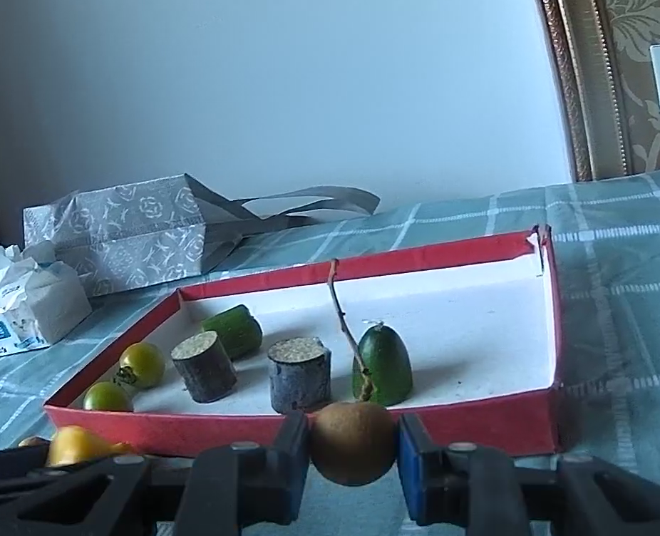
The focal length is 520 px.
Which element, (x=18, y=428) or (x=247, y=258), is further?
(x=247, y=258)

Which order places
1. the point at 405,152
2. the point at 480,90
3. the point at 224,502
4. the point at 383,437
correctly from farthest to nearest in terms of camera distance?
the point at 405,152 → the point at 480,90 → the point at 383,437 → the point at 224,502

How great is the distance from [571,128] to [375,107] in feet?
0.95

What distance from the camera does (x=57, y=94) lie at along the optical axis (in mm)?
935

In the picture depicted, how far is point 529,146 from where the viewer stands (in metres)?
0.70

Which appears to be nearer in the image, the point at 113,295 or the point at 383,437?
the point at 383,437

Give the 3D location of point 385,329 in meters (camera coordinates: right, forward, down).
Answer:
(0.029, 0.271, 0.031)

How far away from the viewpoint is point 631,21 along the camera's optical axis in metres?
0.52

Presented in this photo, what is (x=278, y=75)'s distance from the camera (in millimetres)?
786

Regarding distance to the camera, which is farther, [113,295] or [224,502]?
[113,295]

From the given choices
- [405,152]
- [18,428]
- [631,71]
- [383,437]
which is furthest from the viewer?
[405,152]

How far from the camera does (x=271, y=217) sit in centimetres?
69.4

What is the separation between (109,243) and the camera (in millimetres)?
611

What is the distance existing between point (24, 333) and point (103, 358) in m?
0.23

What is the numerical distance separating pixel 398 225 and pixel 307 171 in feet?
0.97

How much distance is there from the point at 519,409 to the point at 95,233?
56.4cm

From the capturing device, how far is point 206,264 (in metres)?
0.58

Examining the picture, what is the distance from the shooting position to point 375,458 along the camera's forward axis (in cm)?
11.8

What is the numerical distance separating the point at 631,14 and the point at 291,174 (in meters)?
0.56

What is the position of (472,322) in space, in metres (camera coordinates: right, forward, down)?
(0.089, 0.326, 0.034)

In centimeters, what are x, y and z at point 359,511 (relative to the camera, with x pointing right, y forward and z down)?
(1.2, 20.9, 10.3)

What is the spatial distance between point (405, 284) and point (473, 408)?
195 mm

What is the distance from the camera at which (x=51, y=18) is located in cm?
87.7
